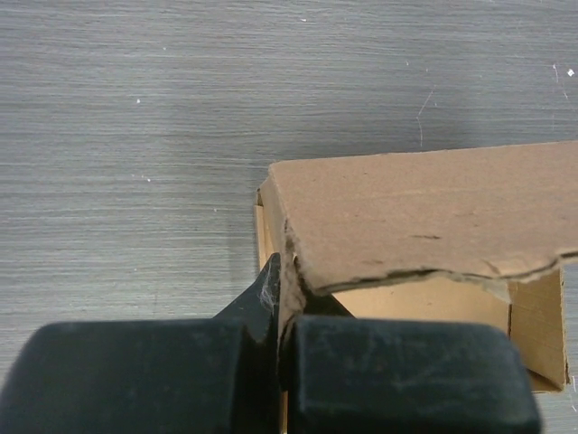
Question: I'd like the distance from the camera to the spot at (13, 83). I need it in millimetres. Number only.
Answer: 309

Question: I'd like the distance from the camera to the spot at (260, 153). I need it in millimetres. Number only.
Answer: 334

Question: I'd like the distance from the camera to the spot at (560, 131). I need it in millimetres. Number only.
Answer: 367

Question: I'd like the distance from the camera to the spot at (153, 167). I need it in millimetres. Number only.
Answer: 323

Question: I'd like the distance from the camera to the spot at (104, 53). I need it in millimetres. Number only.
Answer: 316

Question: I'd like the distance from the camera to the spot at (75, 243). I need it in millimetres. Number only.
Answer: 317

